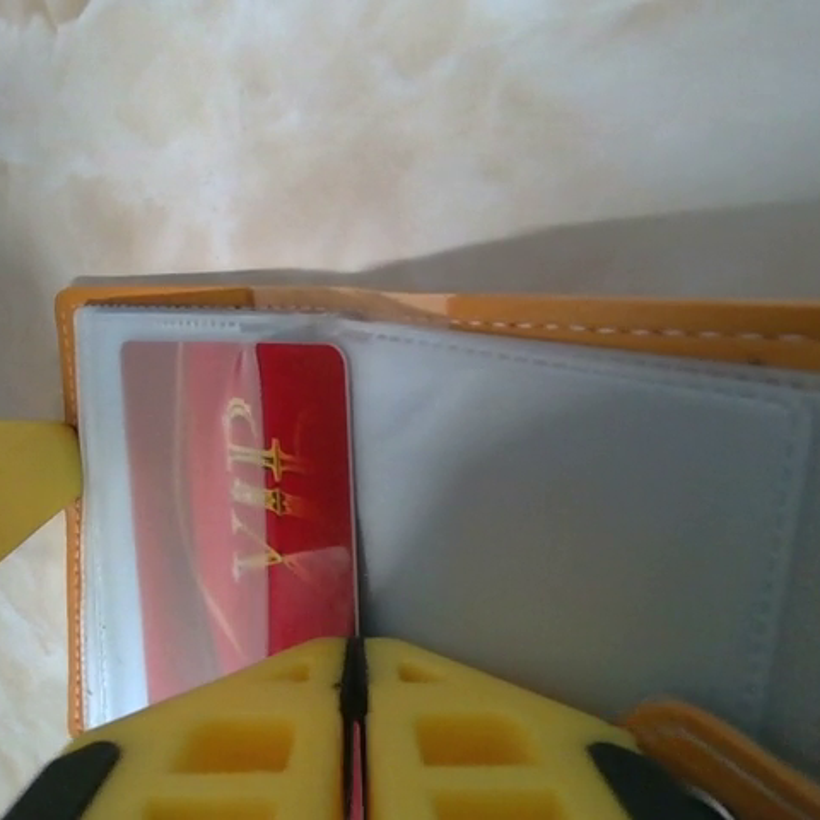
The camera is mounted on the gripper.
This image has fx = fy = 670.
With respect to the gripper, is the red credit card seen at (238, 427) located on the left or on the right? left
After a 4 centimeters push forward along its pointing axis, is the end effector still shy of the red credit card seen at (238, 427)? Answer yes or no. No
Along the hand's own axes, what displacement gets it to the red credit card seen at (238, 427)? 1.9 centimeters to the left, 2.4 centimeters up, 2.7 centimeters forward
